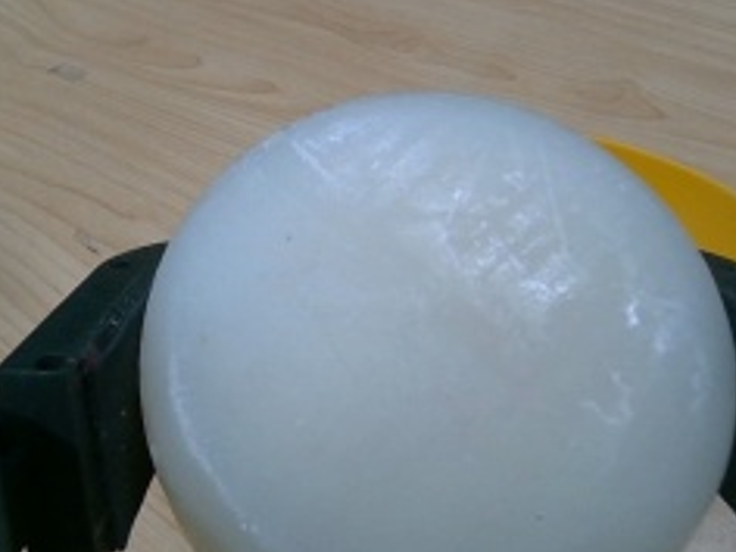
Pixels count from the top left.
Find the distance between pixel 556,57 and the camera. 321 millimeters
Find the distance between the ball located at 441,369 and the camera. 68 millimeters
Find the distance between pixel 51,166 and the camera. 307 millimeters
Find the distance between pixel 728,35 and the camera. 319 millimeters
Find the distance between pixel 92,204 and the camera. 291 millimeters
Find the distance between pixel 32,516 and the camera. 69 millimeters
